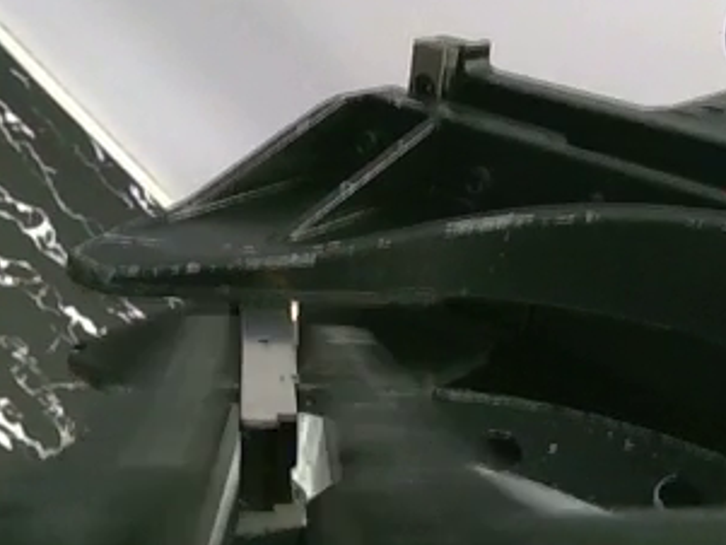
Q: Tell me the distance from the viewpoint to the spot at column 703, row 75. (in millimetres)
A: 726 mm.
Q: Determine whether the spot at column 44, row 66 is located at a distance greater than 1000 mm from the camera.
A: No.
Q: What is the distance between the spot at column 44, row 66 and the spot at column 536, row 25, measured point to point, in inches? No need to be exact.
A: 15 in.
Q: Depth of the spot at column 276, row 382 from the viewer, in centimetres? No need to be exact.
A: 12 cm.
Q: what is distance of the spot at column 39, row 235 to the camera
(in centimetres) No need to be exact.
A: 66 cm.
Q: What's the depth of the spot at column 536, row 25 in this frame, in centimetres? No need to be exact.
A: 71 cm.
